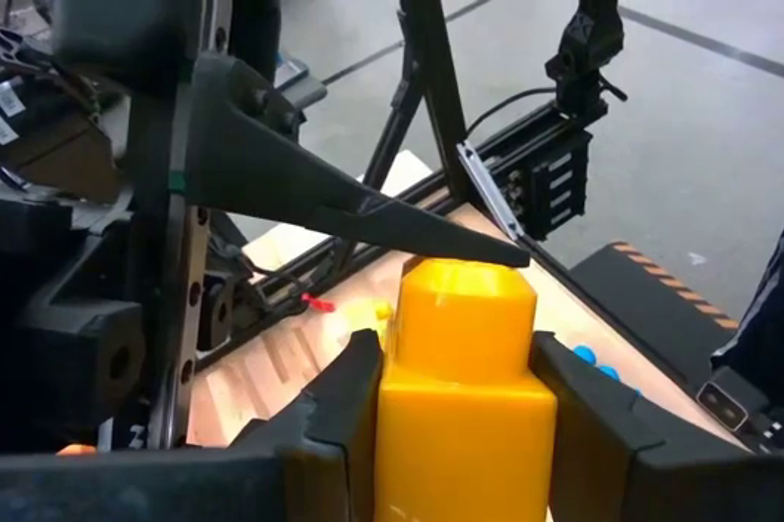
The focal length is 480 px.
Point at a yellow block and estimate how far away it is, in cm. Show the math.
Pixel: (465, 404)
Endpoints: (378, 394), (553, 398)
Size in the image = √((553 − 378)² + (398 − 394)²) = 175 px
True size ≈ 3.0 cm
Depth = focal length × true size / size in the image = 480 × 3.0 / 175 = 8.2 cm
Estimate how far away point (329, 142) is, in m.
2.38
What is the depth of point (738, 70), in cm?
208.8
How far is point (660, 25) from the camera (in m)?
2.43
